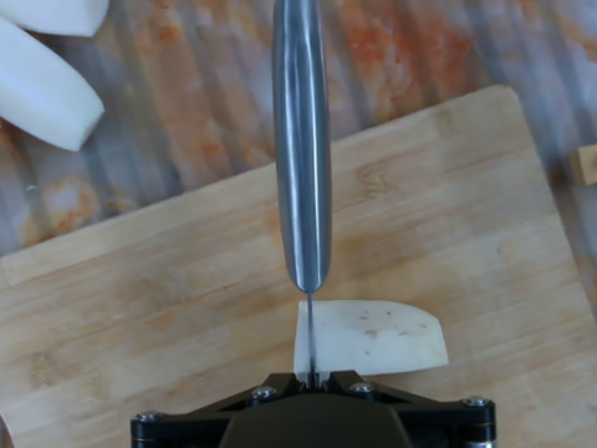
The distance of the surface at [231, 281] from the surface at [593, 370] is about 21.2 cm.
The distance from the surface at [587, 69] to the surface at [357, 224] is 16.6 cm.
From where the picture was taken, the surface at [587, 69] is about 33.0 cm away.
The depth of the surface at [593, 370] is 31.3 cm.
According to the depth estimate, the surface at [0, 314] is 32.8 cm from the camera.
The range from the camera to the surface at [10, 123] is 34.6 cm.
